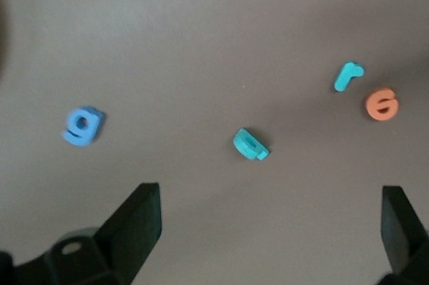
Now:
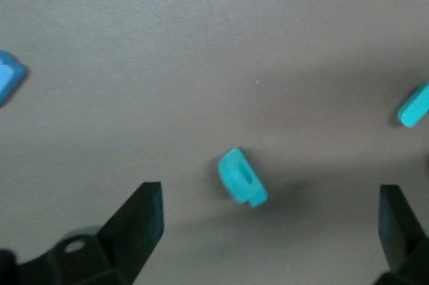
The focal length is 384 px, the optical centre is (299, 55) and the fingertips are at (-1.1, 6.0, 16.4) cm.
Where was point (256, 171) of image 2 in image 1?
[257, 138]
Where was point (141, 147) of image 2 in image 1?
[185, 142]
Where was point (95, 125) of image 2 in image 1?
[154, 136]
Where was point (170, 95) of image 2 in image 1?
[193, 107]
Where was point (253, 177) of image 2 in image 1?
[256, 142]
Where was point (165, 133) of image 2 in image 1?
[197, 130]
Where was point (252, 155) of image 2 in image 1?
[252, 130]
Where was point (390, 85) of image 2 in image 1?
[324, 68]
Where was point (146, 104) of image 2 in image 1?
[181, 116]
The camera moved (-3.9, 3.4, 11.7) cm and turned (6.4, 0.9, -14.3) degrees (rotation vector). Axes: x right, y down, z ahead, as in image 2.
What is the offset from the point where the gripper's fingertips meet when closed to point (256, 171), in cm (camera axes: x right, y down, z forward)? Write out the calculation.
Match in image 1: (257, 138)
Lens distortion: small
Corrected for the turn = (257, 138) rotated by (-6.4, -0.9, 14.3) degrees = (224, 170)
Shift in x = 224 − 256 = -32 px
Pixels from centre = 224 − 299 = -75 px
Depth = (focal length × move right − pixels from centre × move ahead) ÷ shift = (384 × (-3.9) − (-75) × 11.7) ÷ (-32) = (-1497.6 − (-877.5)) ÷ (-32) = -620.1 ÷ (-32) = 19.4 cm
Right of the camera = (x − centre x) × depth ÷ focal length = (256 − 299) × 19.4 ÷ 384 = -2.2 cm
Down from the camera = (y − centre y) × depth ÷ focal length = (171 − 55) × 19.4 ÷ 384 = 5.9 cm
From the fingertips = (right, down, depth) − fingertips = (-2.2, 5.9, 19.4) − (-1.1, 6.0, 16.4) = (-1.1, -0.1, 3.0) cm
Between the fingers? no
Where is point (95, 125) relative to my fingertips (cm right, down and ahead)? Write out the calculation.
Match in image 1: (154, 136)
Lens distortion: small
Corrected for the turn = (154, 136) rotated by (-6.4, -0.9, 14.3) degrees = (122, 141)
Shift in x = 122 − 95 = 27 px
Pixels from centre = 122 − 299 = -177 px
Depth = (focal length × move right − pixels from centre × move ahead) ÷ shift = (384 × (-3.9) − (-177) × 11.7) ÷ 27 = (-1497.6 − (-2070.9)) ÷ 27 = 573.3 ÷ 27 = 21.2 cm
Right of the camera ≈ -11.5 cm
Down from the camera ≈ 3.9 cm
From the fingertips = (right, down, depth) − fingertips = (-11.5, 3.9, 21.2) − (-1.1, 6.0, 16.4) = (-10.4, -2.1, 4.8) cm
Between the fingers? no
